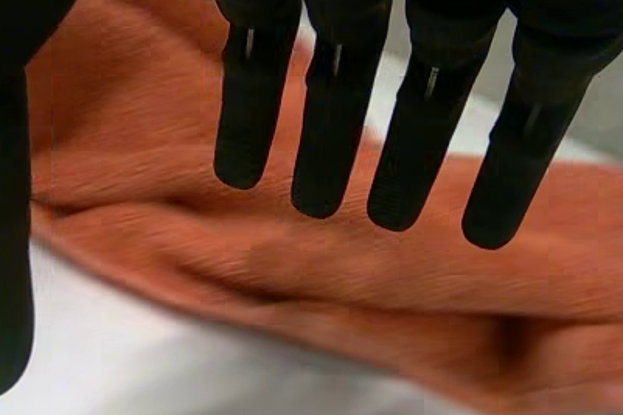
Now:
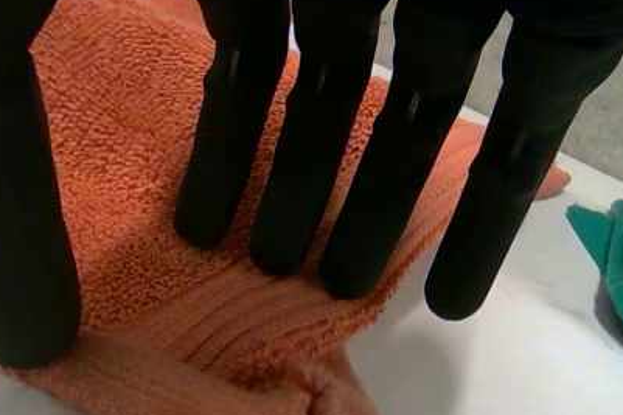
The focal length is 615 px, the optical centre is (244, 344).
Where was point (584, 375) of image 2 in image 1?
out of view
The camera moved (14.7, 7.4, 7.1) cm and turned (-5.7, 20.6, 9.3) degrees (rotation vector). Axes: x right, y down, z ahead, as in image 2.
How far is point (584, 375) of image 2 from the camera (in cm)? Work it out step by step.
In image 1: out of view, so can't triangulate
Depth by eye ~ 18.7 cm
